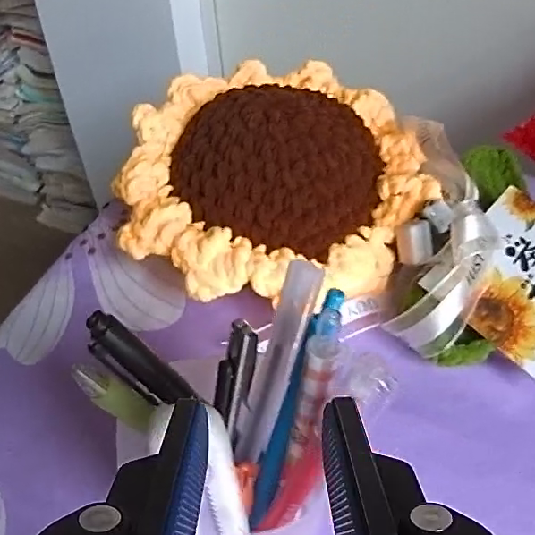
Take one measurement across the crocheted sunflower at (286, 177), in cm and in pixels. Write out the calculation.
Actual span ~ 19.0 cm
Opposite edges: (112, 183), (420, 174)
Apparent span = sqrt((420 - 112)**2 + (183 - 174)**2) = 308 px
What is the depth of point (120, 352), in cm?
16.9
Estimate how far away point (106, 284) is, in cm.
34.7
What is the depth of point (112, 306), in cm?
33.5
